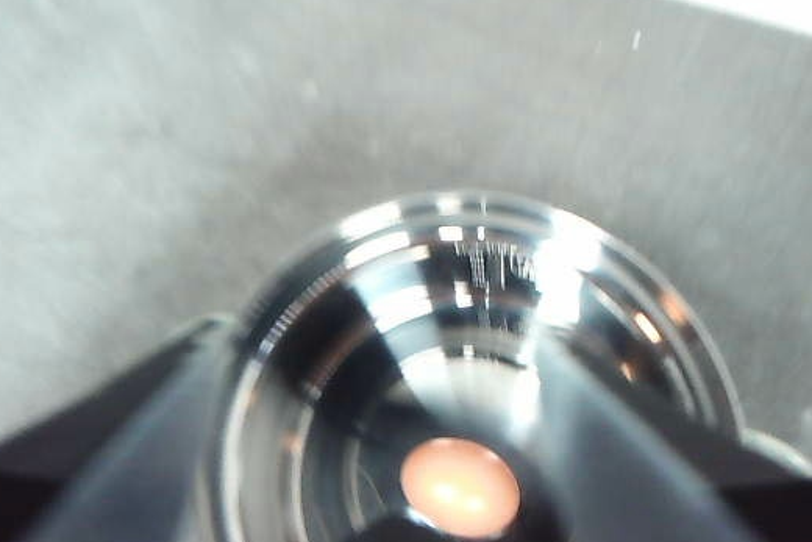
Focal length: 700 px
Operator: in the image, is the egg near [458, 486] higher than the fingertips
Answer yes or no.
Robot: No.
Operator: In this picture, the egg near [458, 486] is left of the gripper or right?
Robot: Right.
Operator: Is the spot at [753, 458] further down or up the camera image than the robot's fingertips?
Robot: In the camera image, the spot at [753, 458] appears further down.
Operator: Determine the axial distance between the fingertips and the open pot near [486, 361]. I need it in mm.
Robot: Approx. 244 mm.
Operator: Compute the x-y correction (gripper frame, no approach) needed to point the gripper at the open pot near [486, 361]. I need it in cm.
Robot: The sideways and vertical offset from the gripper's axis to the open pot near [486, 361] is 5.9 cm to the right and 17.1 cm down.
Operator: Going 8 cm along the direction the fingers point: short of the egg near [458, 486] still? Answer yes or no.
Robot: Yes
